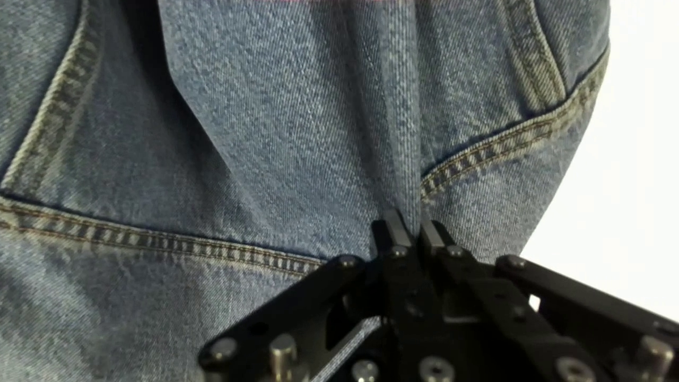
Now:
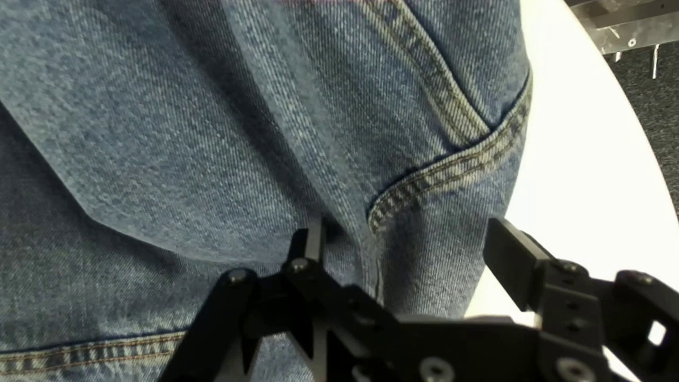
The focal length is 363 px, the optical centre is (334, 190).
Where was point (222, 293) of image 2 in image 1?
on the gripper
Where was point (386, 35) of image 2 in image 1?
out of view
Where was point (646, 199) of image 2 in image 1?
out of view
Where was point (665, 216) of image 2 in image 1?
out of view
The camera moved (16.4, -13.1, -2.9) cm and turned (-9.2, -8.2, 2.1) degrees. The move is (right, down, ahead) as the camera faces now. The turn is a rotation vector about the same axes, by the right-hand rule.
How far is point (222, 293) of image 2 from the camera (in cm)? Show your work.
Match in image 1: it moves with the camera, so can't triangulate
Estimated depth ≈ 10.4 cm
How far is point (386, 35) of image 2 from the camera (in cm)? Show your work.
Match in image 1: out of view, so can't triangulate
Estimated depth ≈ 12.8 cm
